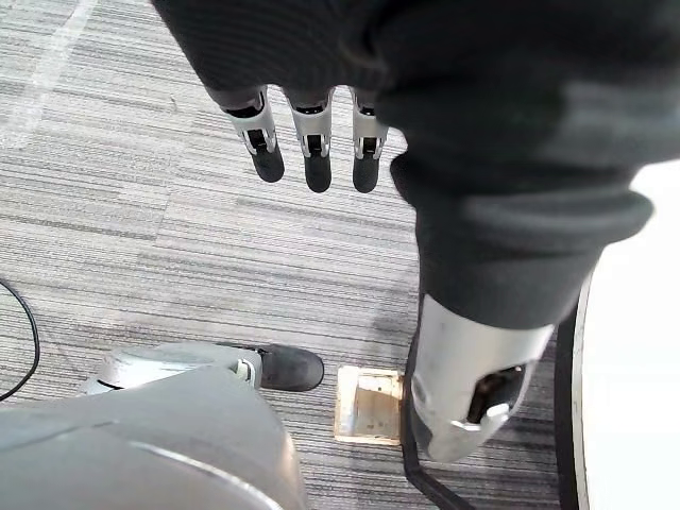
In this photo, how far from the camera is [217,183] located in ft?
2.179

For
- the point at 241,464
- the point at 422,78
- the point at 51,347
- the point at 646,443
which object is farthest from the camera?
the point at 51,347

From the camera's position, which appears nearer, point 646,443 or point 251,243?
point 646,443

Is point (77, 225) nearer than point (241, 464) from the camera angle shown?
No

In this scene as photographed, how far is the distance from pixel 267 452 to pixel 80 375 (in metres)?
0.570

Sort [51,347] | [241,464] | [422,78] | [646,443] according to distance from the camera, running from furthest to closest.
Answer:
[51,347] → [646,443] → [241,464] → [422,78]

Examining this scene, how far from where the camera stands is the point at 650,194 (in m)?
0.336

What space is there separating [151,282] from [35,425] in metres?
0.532

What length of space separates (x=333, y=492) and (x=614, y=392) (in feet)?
1.495

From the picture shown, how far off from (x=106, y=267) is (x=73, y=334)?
0.411 feet

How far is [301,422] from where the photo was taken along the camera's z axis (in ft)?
1.822

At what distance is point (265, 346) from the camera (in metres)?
0.570

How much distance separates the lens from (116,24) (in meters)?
0.760

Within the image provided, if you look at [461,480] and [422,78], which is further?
[461,480]

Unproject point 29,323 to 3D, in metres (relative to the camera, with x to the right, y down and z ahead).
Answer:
(-0.553, 0.103, 0.551)

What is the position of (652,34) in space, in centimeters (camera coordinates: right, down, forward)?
(4.5, -3.4, 4.6)

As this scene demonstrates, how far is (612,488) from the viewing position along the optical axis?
24.1 centimetres

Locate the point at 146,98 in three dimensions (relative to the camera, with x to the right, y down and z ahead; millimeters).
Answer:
(-445, -365, 706)

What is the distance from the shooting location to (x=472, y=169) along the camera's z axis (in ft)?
0.200

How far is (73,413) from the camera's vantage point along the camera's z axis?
0.133 metres

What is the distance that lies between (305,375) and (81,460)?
0.467 meters

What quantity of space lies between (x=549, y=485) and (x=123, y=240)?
91.1cm

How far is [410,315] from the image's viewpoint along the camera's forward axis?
2.077 feet
